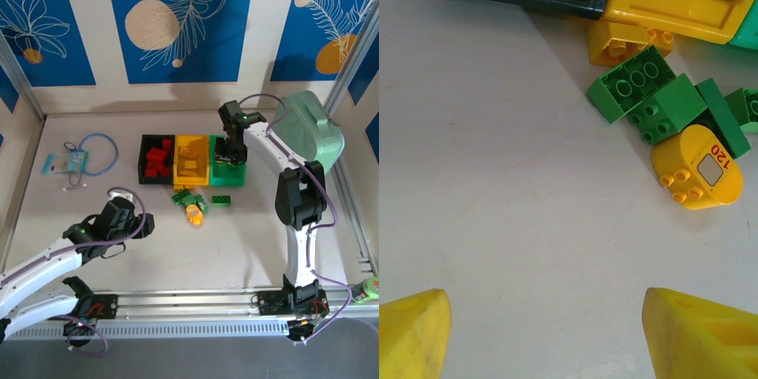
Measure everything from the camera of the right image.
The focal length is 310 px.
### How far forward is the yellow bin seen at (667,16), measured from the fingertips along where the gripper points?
Approximately 0.194 metres.

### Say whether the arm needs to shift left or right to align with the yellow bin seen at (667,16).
right

